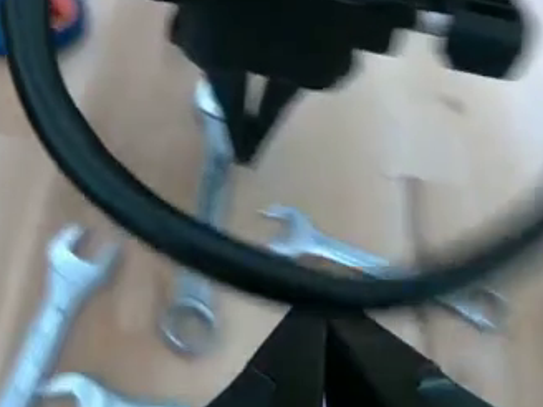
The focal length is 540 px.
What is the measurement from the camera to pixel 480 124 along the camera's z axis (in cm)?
32.5

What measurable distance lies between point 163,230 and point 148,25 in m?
0.226

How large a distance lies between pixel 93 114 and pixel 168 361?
0.394 feet

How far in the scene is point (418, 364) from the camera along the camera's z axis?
0.074m

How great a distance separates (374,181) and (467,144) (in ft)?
0.235

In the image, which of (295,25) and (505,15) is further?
(505,15)

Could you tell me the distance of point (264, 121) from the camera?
234 mm

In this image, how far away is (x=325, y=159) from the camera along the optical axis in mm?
279

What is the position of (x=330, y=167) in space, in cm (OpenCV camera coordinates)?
(3.0, -1.8, 27.7)

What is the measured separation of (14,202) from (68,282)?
0.042 metres

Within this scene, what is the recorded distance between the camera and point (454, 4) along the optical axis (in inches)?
7.75

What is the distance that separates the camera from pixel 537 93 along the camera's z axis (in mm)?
353

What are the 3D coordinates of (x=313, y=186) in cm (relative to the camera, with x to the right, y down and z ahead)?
(2.1, -0.8, 26.8)

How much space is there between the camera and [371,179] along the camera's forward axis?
11.08 inches

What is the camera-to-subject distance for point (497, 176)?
0.308 metres

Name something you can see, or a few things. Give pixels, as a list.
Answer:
- black cable (121, 204)

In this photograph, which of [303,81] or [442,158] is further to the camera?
[442,158]

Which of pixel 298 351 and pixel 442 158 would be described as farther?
pixel 442 158
